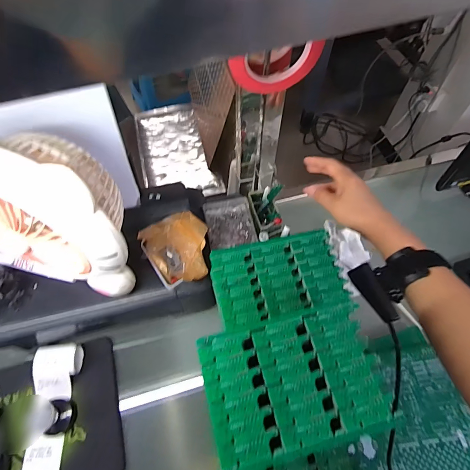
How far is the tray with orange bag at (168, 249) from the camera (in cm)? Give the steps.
Opposite edges: (166, 217), (197, 281)
Real span ≈ 10.9 cm
Apparent span = sqrt((197 - 166)^2 + (281 - 217)^2) = 71 px
Focal length ≈ 330 px
Depth = focal length * real span / apparent span = 330 * 10.9 / 71 = 50.7 cm
